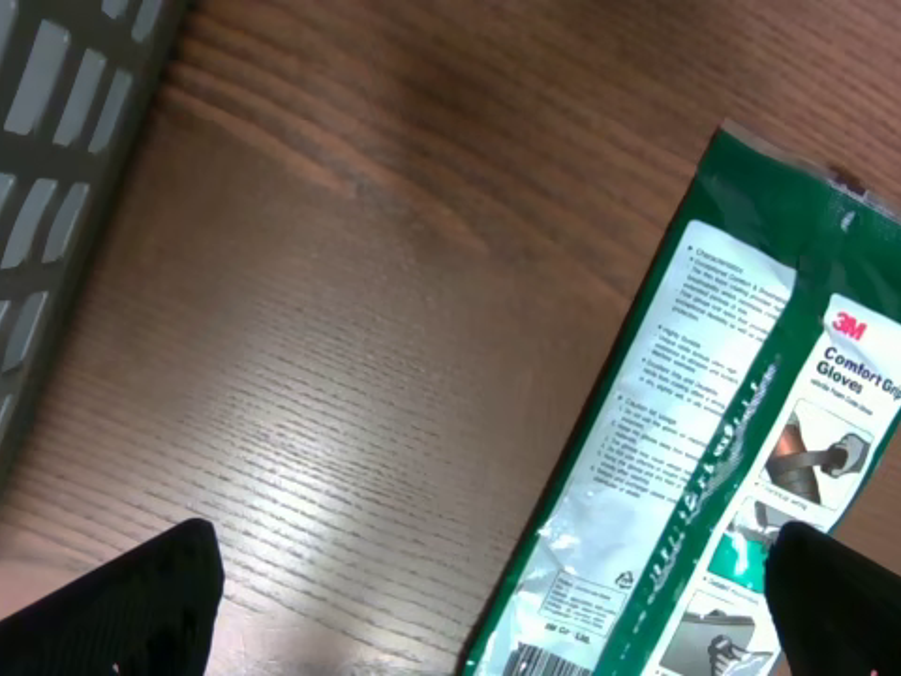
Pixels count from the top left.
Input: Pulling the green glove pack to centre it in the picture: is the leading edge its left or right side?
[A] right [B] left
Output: B
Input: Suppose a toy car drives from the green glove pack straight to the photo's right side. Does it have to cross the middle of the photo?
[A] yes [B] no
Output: B
